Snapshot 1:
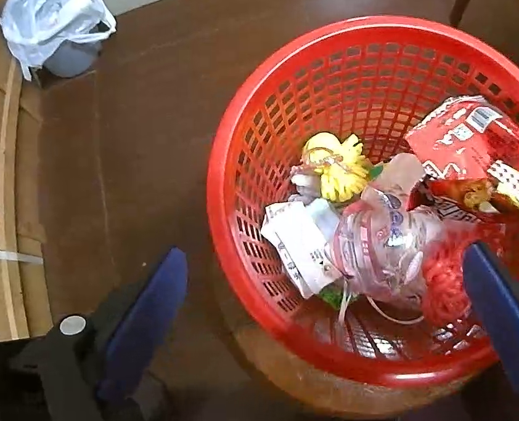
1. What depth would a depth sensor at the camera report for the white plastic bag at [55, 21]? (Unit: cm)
68.9 centimeters.
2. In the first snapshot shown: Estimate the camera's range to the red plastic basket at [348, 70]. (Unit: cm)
23.0 centimeters.
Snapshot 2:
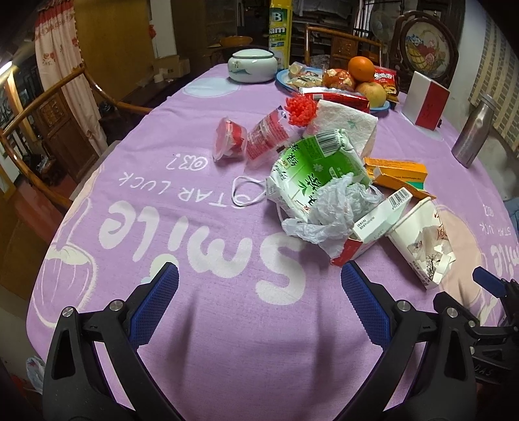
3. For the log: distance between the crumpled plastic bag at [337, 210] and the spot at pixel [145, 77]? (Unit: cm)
244.7 centimeters.
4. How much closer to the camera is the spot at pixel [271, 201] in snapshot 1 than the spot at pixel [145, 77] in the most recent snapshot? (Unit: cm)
131.4 centimeters.
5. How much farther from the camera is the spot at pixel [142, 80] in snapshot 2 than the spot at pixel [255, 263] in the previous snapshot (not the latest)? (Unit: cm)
136.5 centimeters.
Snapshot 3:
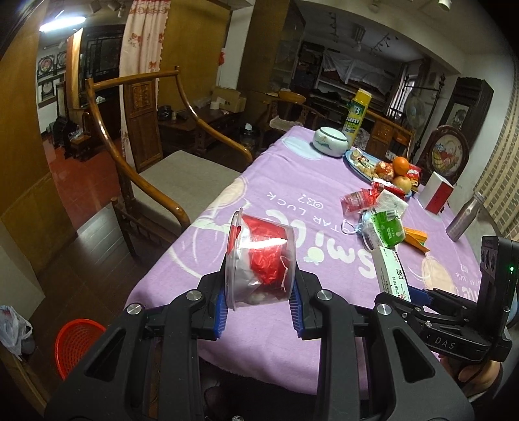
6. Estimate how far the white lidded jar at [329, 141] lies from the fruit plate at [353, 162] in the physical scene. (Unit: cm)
12.6 centimeters.
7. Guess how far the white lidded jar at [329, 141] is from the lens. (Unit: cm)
66.3 centimeters.
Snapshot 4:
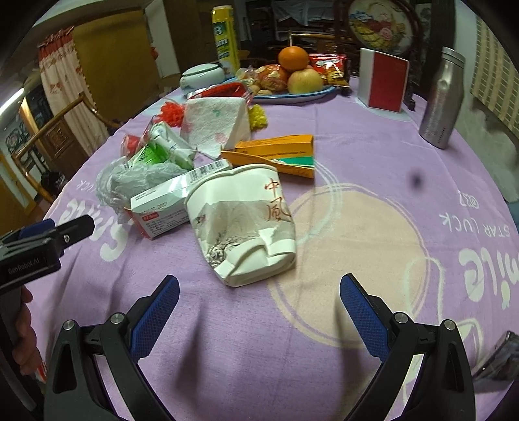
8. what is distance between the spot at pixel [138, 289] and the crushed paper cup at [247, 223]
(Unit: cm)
12.0 centimeters.
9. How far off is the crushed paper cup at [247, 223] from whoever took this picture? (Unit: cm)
15.4 centimeters.
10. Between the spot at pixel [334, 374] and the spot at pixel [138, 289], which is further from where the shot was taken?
The spot at pixel [138, 289].
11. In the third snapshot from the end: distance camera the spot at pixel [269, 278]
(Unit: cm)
16.7 centimeters.
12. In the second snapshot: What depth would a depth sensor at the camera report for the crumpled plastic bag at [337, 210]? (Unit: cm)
12.2 centimeters.
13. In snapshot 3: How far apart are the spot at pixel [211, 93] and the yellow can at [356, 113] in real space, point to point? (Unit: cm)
208.3 centimeters.
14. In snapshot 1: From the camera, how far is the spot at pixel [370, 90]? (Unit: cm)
24.9 centimeters.
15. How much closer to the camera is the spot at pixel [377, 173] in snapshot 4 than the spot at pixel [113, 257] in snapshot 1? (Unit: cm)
54.6 centimeters.
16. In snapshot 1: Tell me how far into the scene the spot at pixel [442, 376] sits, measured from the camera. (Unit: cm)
15.2 centimeters.
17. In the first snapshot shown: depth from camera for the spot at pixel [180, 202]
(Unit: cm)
76.8 centimeters.
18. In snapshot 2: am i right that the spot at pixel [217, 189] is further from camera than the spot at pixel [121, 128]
No.
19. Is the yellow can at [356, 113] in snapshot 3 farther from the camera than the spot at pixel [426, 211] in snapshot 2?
Yes.
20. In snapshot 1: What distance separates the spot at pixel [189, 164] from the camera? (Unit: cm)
78.5 centimeters.
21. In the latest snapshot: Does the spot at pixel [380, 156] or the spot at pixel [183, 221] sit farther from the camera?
The spot at pixel [380, 156].
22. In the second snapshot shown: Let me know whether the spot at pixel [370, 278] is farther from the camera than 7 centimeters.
Yes.
